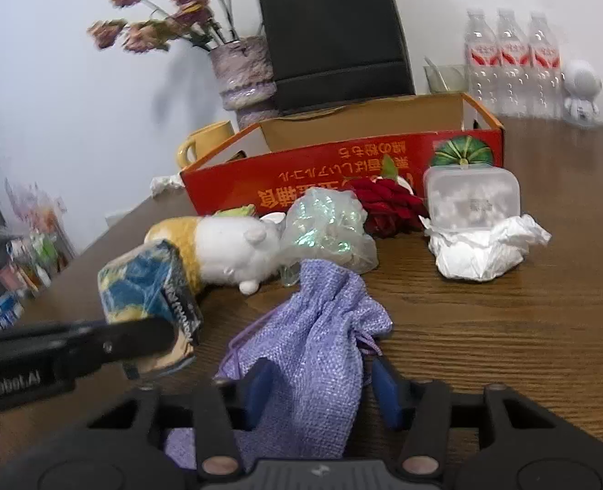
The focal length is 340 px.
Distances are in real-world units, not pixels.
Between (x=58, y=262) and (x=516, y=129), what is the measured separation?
2.063 m

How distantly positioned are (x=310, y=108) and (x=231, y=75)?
0.180 m

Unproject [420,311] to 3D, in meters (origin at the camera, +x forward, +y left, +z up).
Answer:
(0.192, -0.071, -0.039)

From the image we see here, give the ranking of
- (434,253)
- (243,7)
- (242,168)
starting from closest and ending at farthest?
(434,253), (242,168), (243,7)

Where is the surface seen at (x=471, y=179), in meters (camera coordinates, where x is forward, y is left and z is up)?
(0.200, -0.109, 0.045)

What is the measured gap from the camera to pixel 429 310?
191 millimetres

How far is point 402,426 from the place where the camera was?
8.2 cm

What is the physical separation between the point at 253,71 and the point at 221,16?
0.713ft

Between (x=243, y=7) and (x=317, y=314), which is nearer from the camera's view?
(x=317, y=314)

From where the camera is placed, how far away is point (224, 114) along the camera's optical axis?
2.714 ft

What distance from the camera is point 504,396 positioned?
7.3 centimetres

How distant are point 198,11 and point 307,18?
20.1 centimetres

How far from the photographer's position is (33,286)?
1.330 metres

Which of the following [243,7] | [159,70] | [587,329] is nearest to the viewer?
[587,329]

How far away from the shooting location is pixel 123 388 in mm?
198

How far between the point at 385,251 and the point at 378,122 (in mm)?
298

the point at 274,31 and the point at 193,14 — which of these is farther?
the point at 274,31

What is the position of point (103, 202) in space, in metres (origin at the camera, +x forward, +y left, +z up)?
(1.226, 0.811, 0.194)

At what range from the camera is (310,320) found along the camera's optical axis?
16.3cm

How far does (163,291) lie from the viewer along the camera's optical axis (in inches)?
6.46

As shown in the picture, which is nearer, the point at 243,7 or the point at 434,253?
the point at 434,253

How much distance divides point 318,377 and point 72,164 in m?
1.491

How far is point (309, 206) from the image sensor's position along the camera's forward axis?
0.708 feet
